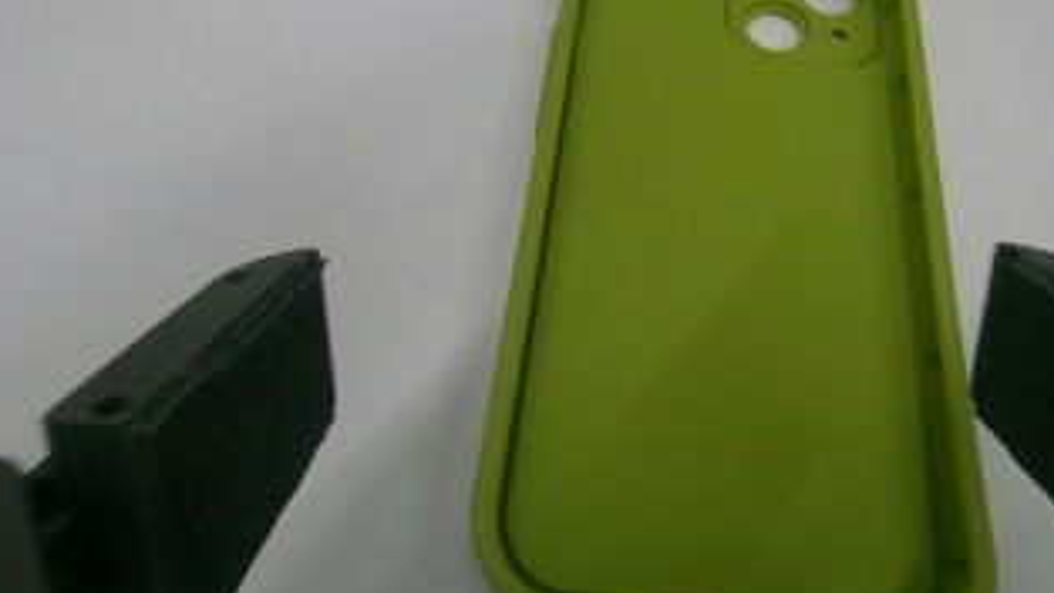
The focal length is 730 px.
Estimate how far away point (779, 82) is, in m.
0.16
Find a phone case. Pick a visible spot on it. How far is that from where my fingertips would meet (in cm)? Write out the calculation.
Where the fingertips would meet: at (639, 284), depth: about 11.4 cm
Phone case: at (739, 321), depth: about 13.2 cm
Forward = object depth - fingertip depth = 13.2 - 11.4 = 1.8 cm
Right of the fingertips: about 2.0 cm
Down from the fingertips: about 0.8 cm
Total distance = sqrt(forward^2 + right^2 + down^2) = sqrt(1.8^2 + 2.0^2 + 0.8^2) = 2.8 cm
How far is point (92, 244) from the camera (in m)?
0.14
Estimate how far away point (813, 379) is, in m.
0.13
